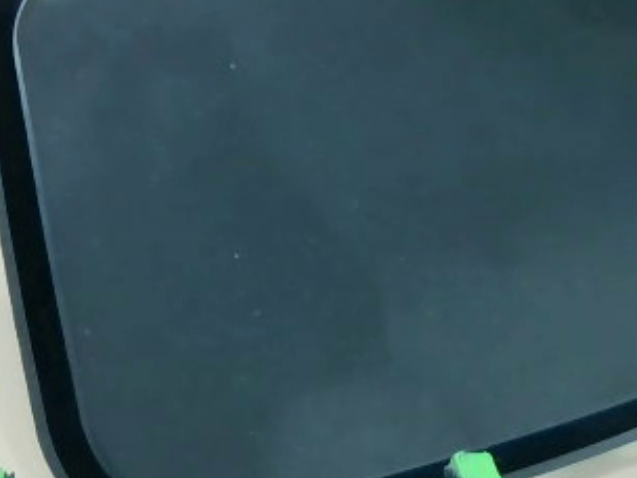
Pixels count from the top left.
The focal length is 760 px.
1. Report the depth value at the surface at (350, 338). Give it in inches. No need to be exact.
11 inches.
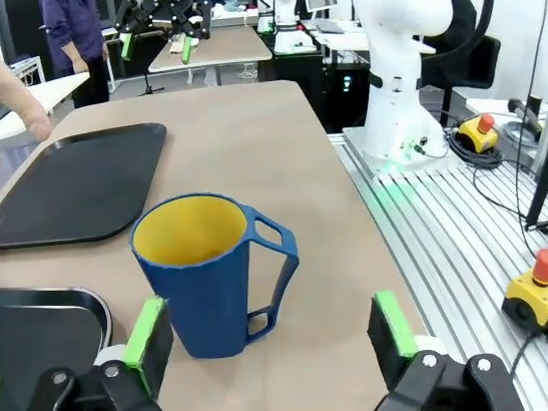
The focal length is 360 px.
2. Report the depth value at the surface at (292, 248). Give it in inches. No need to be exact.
9 inches.
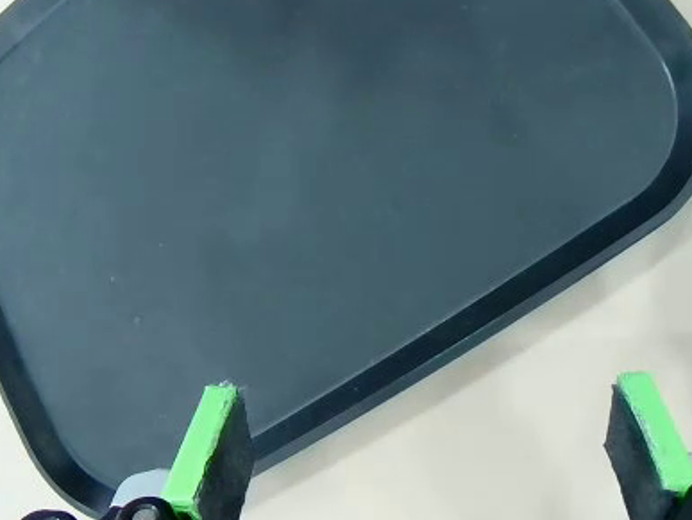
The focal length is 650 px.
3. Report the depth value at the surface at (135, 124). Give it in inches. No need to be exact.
11 inches.
